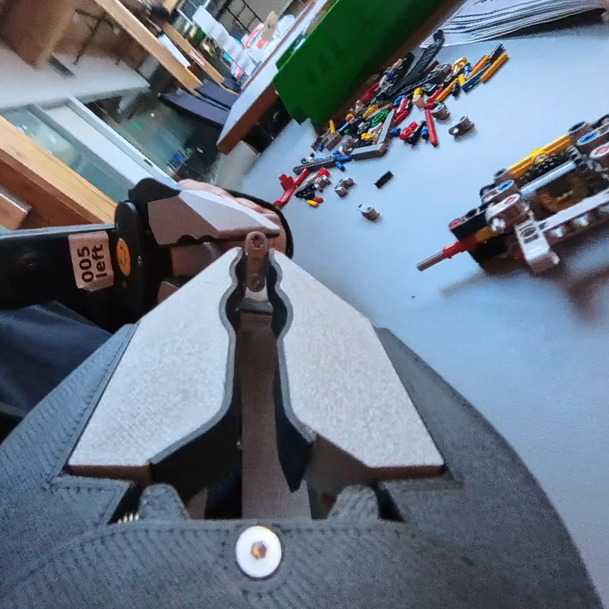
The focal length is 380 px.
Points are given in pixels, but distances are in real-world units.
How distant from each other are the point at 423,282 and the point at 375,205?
117mm

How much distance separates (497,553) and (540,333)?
12.3 cm

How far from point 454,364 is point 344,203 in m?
0.22

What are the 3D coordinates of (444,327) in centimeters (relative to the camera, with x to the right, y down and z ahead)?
(6.5, 1.1, 19.5)

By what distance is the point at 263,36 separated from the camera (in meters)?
3.74

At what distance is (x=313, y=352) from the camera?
8.9 centimetres

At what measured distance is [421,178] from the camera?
291 mm

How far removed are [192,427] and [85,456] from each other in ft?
0.06

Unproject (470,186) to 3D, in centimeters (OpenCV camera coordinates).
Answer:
(9.9, -7.3, 24.5)

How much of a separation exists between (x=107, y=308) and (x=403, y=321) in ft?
1.01

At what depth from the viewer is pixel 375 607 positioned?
0.157 feet

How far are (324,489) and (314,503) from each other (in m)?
0.12

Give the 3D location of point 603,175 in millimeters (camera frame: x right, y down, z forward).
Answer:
(110, -49, 157)

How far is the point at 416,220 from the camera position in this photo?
0.26 metres

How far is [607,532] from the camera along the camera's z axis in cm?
11.6

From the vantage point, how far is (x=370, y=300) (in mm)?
249

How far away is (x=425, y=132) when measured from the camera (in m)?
0.32

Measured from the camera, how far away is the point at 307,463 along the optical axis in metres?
0.07
